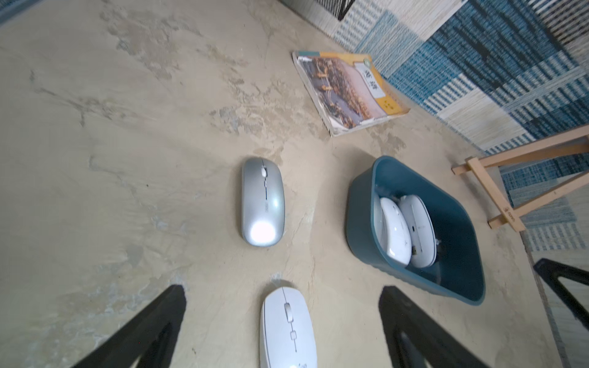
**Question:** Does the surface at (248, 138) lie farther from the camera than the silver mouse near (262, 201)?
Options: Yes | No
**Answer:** Yes

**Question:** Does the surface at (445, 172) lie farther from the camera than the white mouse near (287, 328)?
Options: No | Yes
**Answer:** Yes

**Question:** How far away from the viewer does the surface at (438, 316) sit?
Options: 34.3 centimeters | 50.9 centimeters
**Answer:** 34.3 centimeters

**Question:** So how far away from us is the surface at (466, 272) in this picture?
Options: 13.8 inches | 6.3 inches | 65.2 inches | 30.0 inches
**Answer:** 13.8 inches

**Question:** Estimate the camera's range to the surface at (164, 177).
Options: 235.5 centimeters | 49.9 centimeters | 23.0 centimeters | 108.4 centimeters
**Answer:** 23.0 centimeters

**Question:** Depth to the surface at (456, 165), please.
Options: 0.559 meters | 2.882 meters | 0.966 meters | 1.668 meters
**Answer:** 0.559 meters

